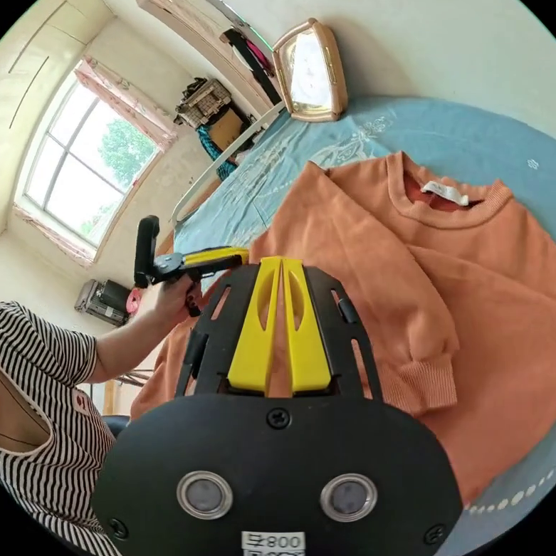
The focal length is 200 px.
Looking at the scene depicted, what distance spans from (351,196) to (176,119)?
8.338ft

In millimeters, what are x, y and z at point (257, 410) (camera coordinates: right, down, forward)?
(-6, 37, 49)

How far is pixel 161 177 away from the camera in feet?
8.086

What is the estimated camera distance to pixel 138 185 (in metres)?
2.381

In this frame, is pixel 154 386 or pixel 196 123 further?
pixel 196 123

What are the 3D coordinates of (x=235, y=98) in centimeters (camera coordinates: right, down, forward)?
(-45.4, -184.0, 152.1)

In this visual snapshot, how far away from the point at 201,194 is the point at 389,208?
328.2 cm

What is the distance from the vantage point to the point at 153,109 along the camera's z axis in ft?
5.733

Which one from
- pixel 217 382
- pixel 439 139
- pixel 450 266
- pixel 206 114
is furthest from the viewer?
pixel 206 114

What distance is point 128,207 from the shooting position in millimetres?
2509

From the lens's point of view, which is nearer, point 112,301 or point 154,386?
point 154,386

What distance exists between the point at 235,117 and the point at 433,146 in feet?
7.560

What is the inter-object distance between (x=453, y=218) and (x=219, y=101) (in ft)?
7.504

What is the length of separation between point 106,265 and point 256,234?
3.906m

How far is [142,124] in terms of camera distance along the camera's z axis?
181.3 centimetres

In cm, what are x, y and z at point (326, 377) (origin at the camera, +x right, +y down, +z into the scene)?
(1.6, 3.4, 6.3)

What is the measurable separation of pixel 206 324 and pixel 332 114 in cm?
71.1

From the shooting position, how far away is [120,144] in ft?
6.366

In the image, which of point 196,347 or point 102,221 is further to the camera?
point 102,221

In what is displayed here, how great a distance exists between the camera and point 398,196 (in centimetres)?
26.5

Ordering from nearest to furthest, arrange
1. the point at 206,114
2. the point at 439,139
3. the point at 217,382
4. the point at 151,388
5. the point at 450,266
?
the point at 217,382 → the point at 450,266 → the point at 439,139 → the point at 151,388 → the point at 206,114

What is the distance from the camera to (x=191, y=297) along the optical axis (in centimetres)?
35.7

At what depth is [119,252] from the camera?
286.9 centimetres
